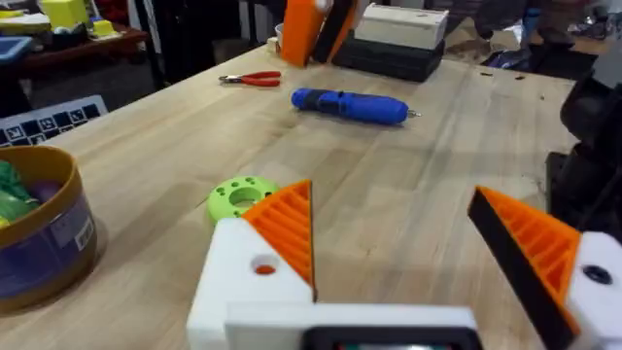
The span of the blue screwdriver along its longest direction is 236 mm.
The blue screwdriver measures 43 mm across.
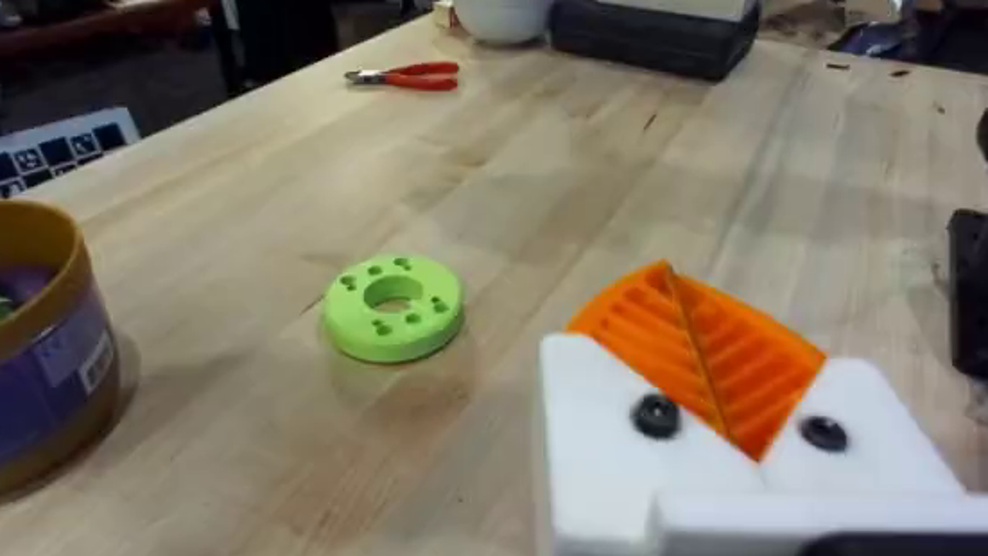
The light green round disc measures 86 mm across.
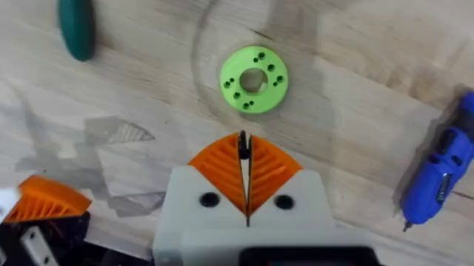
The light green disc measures 87 mm across.
